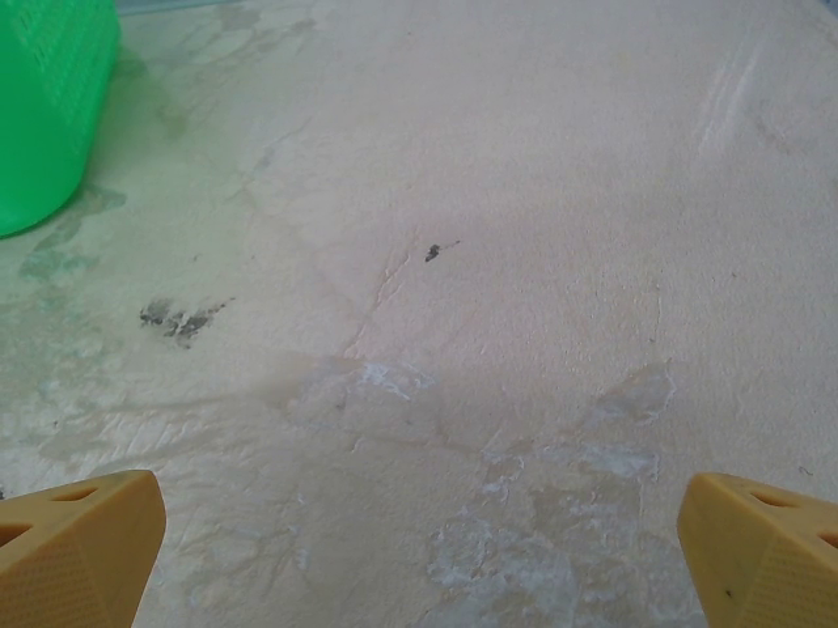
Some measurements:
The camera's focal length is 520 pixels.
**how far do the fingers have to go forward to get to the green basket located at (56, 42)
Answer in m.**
0.179

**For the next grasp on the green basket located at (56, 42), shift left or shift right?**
left

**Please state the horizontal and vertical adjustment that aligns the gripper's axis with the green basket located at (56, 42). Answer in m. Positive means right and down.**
[-0.158, -0.077]

